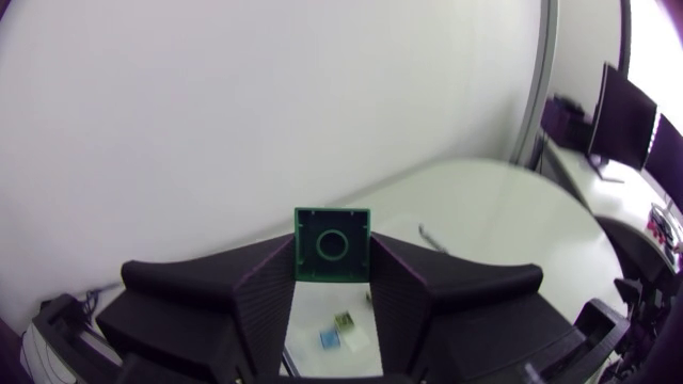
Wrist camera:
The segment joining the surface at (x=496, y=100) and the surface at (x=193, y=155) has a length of 47.0 inches.
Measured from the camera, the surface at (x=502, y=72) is 32.5 inches away.
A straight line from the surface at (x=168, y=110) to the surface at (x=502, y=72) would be 48.0 inches long.
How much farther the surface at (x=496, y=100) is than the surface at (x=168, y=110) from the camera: 21.4 inches.
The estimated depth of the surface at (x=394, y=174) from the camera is 30.5 inches.
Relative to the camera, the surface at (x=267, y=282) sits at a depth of 2.5 inches.
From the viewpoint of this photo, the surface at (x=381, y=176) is 29.4 inches away.
